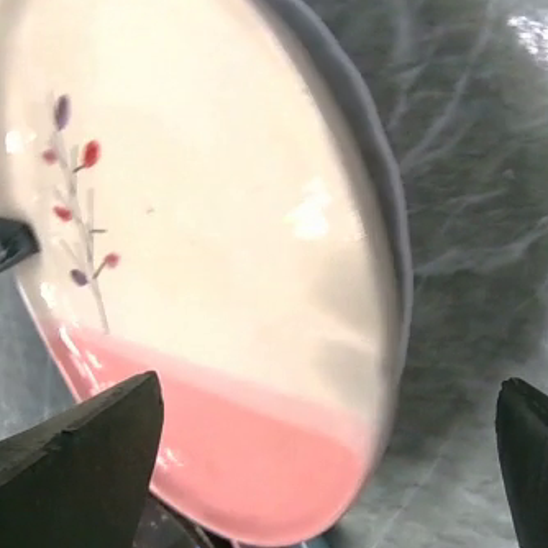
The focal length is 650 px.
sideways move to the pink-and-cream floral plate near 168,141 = Left by 2 inches
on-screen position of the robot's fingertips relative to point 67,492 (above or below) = Above
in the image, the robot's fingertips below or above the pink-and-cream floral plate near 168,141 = Below
